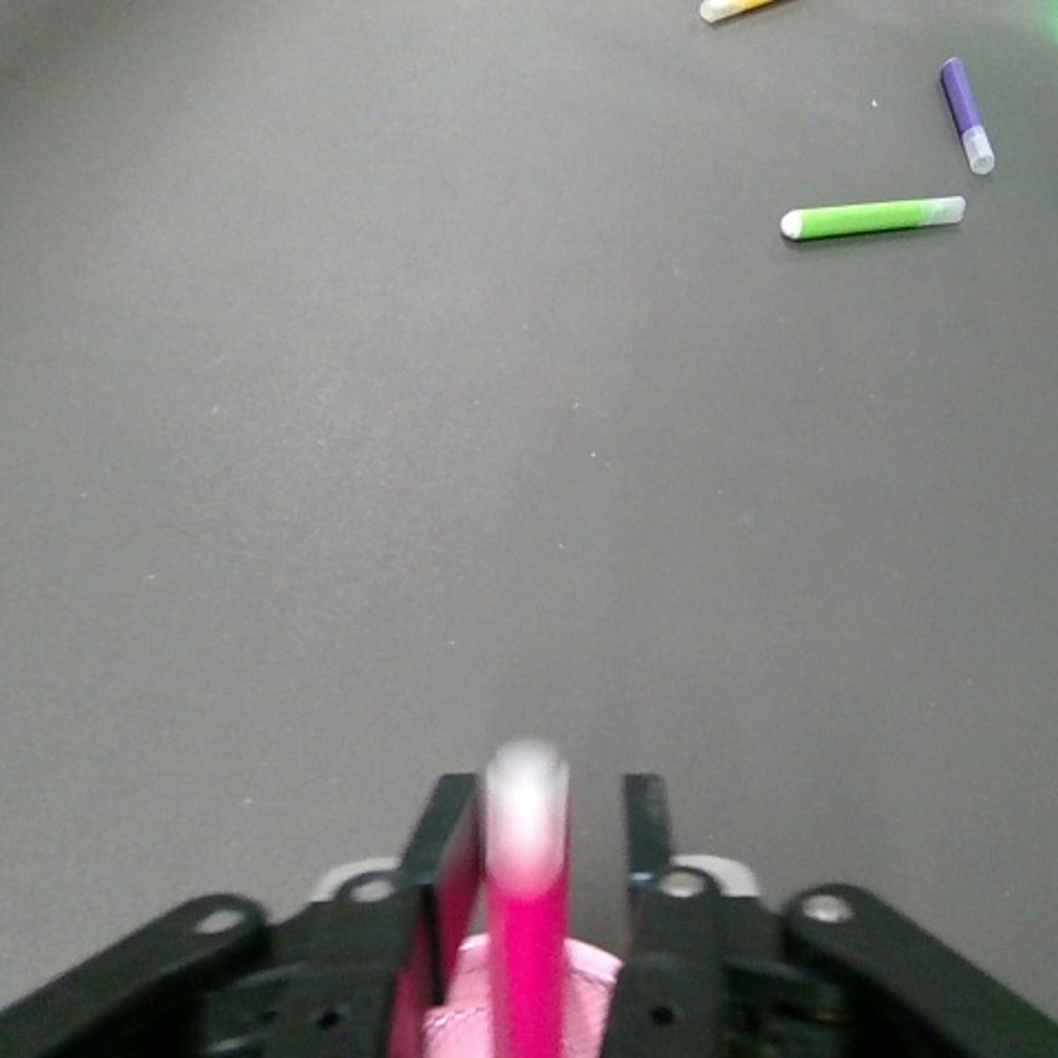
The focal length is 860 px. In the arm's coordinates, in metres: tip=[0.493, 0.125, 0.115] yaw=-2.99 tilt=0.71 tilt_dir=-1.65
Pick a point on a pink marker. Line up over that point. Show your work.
Pink marker: at (530, 926)
Where the gripper would land: (552, 861)
Error right in the picture ≈ -0.005 m
Error up in the picture ≈ -0.013 m
Picture right, in the arm's axes = (cos(yaw), sin(yaw)) = (cos(-2.99), sin(-2.99)) = (-0.989, -0.151)
Picture up, in the arm's axes = (-sin(yaw), cos(yaw)) = (0.151, -0.989)
Move = error right × picture right + error up × picture up = -0.005 × (-0.989, -0.151) + (-0.013) × (0.151, -0.989) = (0.003, 0.014) m
Goal = tip + move = (0.493, 0.125) + (0.003, 0.014) = (0.496, 0.139) m
Distance to move = √(0.003² + 0.014²) = 0.014 m
Lined up before the move (within 0.02 m)? 0.014 < 0.02, so yes
